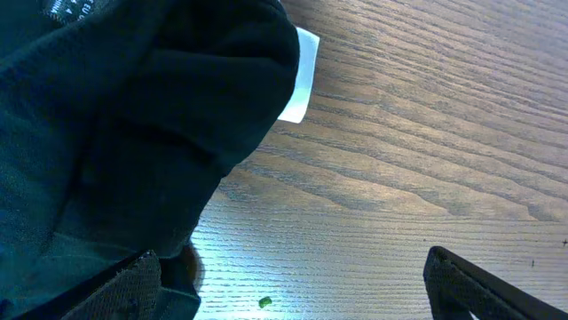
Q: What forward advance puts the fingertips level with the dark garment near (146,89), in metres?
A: 0.049 m
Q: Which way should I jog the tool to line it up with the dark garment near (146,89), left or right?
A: Left
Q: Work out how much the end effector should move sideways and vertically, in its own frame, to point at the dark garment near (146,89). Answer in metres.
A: Left: 0.057 m; up: 0.046 m
